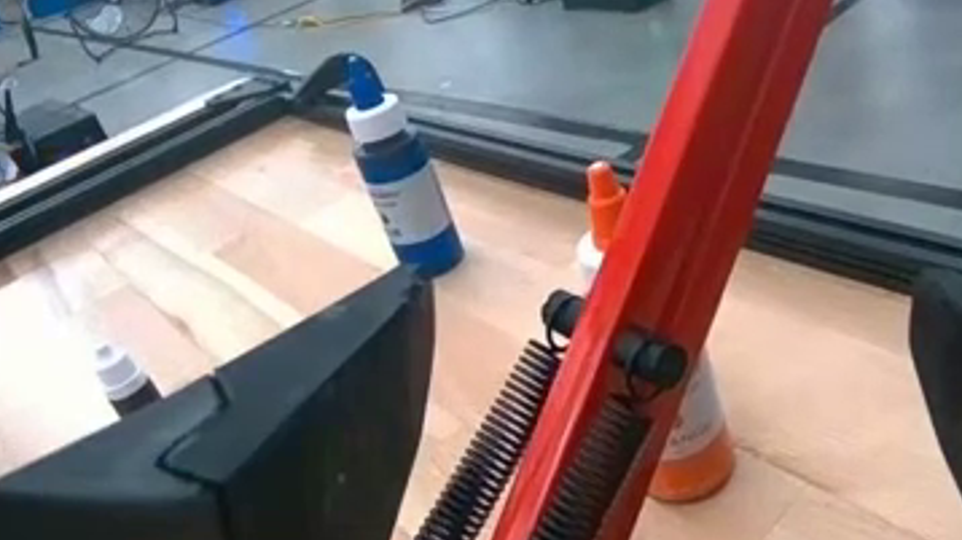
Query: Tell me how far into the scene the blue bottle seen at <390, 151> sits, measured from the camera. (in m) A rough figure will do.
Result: around 0.43 metres
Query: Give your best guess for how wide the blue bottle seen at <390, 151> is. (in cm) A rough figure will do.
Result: around 3 centimetres
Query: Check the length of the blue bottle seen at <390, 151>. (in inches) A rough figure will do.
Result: around 5 inches
